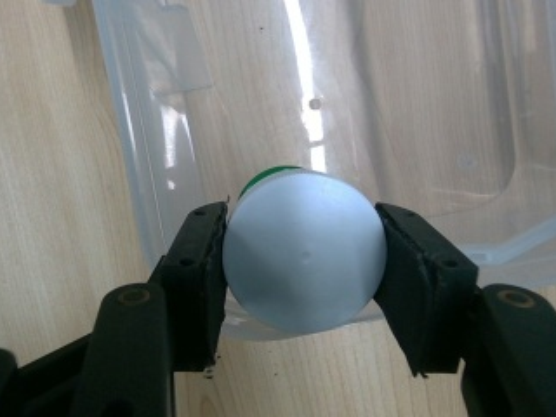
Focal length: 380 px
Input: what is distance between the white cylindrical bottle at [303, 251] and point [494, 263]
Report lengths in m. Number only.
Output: 0.182
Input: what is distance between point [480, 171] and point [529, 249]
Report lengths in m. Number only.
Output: 0.055
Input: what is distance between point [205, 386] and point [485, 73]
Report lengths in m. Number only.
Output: 0.237
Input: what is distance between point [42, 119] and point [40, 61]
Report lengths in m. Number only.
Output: 0.030
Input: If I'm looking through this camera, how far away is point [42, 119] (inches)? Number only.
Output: 7.7
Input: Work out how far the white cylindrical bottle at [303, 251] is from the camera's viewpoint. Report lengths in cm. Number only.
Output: 8.8
